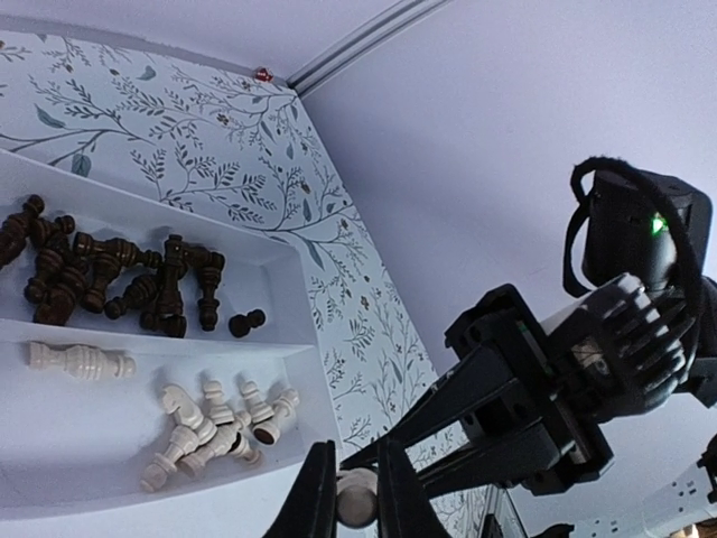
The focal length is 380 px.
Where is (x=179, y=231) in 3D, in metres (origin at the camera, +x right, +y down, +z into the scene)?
(-0.114, -0.021, 0.232)

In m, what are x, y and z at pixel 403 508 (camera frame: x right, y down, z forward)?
(0.009, 0.046, 0.062)

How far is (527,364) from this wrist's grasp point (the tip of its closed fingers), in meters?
0.088

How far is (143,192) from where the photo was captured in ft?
0.779

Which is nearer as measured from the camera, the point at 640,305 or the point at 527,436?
the point at 640,305

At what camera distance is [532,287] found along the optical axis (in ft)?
1.672

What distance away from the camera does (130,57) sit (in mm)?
262

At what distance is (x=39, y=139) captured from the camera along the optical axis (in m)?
0.173

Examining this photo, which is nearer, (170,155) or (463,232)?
(170,155)

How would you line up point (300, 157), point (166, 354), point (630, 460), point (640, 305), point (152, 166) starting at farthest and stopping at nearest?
point (630, 460) → point (300, 157) → point (152, 166) → point (166, 354) → point (640, 305)

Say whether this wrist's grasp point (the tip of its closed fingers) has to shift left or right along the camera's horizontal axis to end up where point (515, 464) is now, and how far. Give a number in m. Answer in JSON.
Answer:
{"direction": "right", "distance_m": 0.063}

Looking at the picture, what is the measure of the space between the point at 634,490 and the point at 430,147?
2.339 feet

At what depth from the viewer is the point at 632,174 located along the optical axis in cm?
14.3

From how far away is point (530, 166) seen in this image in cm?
47.9

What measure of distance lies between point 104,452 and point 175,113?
26.9 centimetres

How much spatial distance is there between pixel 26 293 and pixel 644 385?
9.37 inches

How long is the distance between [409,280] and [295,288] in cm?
31.0

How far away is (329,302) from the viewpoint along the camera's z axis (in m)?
0.383

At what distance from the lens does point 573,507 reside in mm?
544

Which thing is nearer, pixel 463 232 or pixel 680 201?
pixel 680 201

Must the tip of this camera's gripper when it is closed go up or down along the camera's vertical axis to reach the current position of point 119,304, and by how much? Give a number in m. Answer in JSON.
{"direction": "up", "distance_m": 0.030}

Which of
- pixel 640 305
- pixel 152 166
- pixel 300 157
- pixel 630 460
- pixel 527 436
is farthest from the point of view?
pixel 630 460

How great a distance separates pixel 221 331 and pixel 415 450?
0.276 m

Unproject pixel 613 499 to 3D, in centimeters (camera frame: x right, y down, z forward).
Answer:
(48.4, 44.1, 50.8)

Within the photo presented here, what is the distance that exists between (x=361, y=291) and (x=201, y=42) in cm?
35.3

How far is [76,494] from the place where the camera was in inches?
4.89

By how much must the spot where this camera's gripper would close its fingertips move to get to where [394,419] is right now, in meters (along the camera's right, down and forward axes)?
(0.043, 0.119, 0.300)
